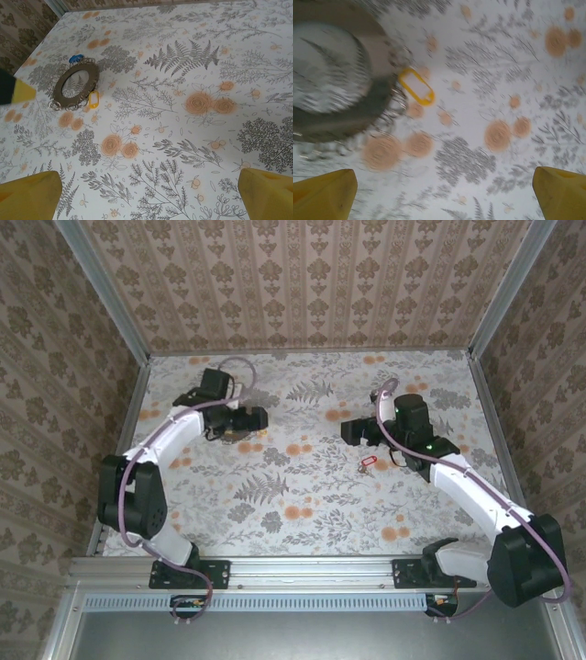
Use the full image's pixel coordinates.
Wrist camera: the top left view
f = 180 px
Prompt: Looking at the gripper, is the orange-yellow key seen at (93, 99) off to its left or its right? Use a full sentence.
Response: To grasp the orange-yellow key seen at (93, 99), the jaws have to slide left.

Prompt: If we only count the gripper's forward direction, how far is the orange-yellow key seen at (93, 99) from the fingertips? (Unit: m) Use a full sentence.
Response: Looking down the gripper's axis, the fingertips are behind the orange-yellow key seen at (93, 99) by 0.306 meters.

